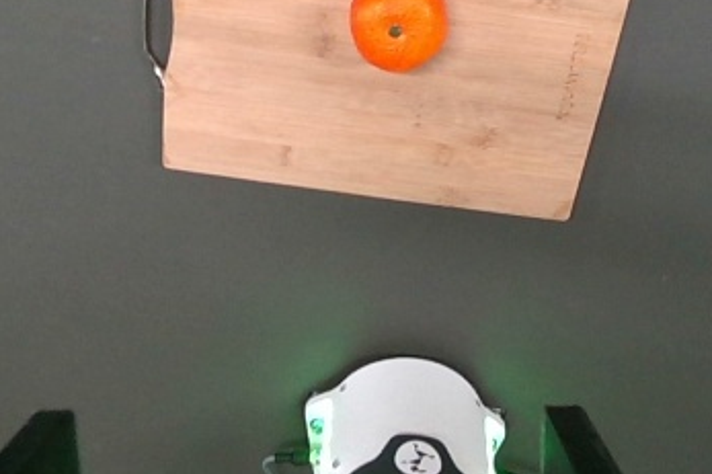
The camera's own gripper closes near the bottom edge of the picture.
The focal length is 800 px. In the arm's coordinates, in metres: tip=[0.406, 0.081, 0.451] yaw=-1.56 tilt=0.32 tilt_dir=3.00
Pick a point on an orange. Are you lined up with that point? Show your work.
Orange: at (399, 19)
Going straight down, the gripper lands at: (374, 20)
Error right in the picture ≈ 0.016 m
Error up in the picture ≈ 0.000 m
Picture right, in the arm's axes = (cos(yaw), sin(yaw)) = (cos(-1.56), sin(-1.56)) = (0.011, -1.000)
Picture up, in the arm's axes = (-sin(yaw), cos(yaw)) = (1.000, 0.011)
Move = error right × picture right + error up × picture up = 0.016 × (0.011, -1.000) + 0.000 × (1.000, 0.011) = (0.000, -0.016) m
Target = tip + move = (0.406, 0.081) + (0.000, -0.016) = (0.406, 0.065) m
Length of the move = √(0.000² + (-0.016)²) = 0.016 m
Lined up (within 0.02 m)? 0.016 < 0.02, so yes
